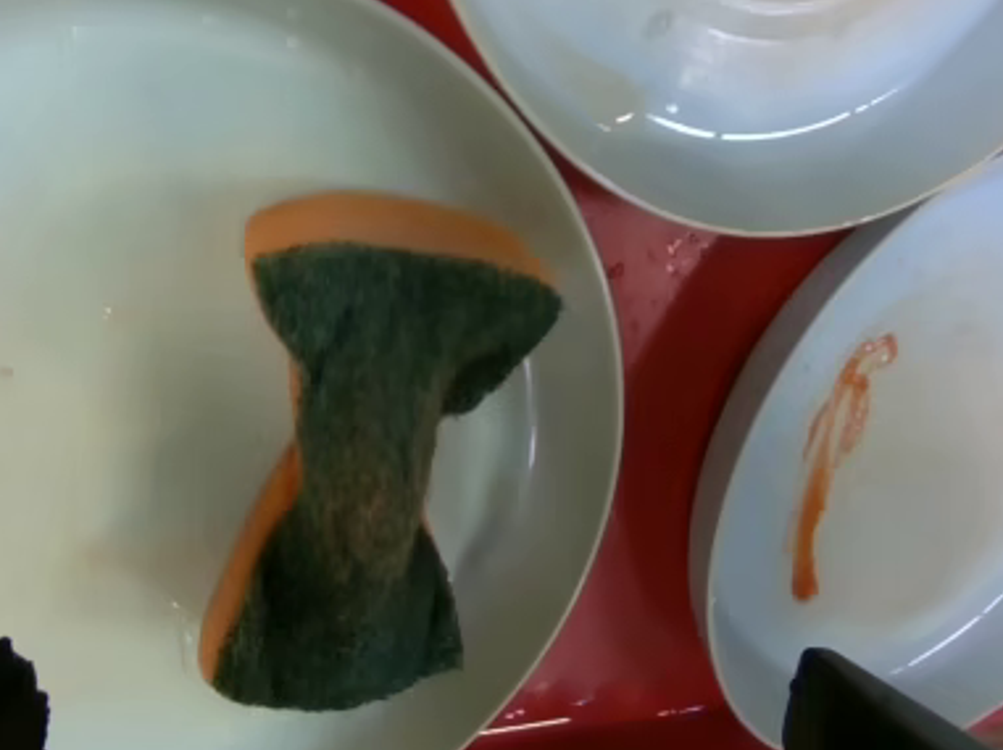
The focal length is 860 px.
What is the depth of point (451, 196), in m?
0.161
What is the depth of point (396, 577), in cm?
15.0
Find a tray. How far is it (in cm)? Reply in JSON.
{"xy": [614, 732], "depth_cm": 24.0}
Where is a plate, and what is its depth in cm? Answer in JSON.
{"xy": [972, 411], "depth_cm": 24.2}
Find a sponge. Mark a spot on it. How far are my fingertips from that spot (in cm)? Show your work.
Where the fingertips would meet: at (407, 700), depth ~ 9.5 cm
Sponge: at (404, 290), depth ~ 13.4 cm
Forward = object depth - fingertip depth = 13.4 - 9.5 = 3.9 cm
Right of the fingertips ~ -0.1 cm
Down from the fingertips ~ -5.0 cm
Distance = sqrt(forward**2 + right**2 + down**2) = sqrt(3.9**2 + (-0.1)**2 + (-5.0)**2) = 6.3 cm
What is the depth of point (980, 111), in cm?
17.9
